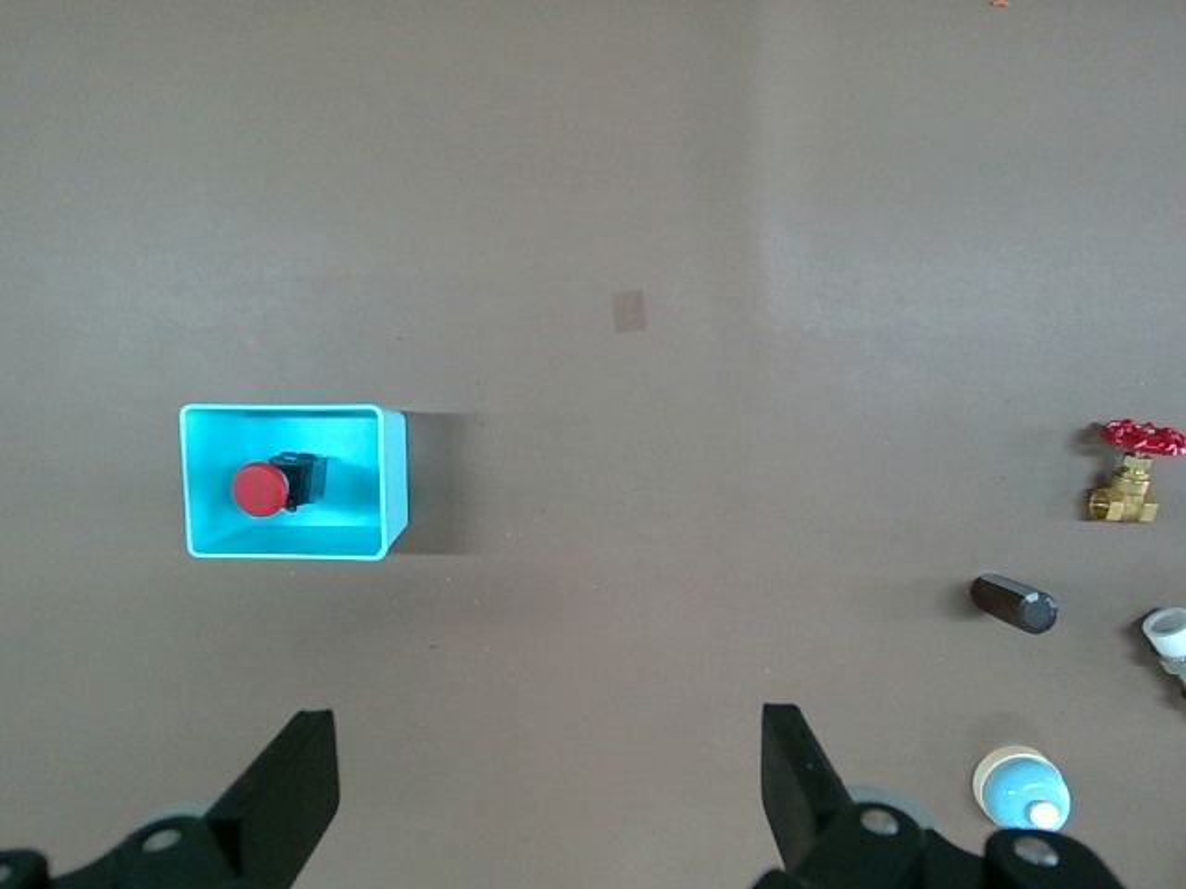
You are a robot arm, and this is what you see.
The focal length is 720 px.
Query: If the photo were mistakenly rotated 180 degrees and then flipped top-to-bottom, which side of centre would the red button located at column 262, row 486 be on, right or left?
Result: right
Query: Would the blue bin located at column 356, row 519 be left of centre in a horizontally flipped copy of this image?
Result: no
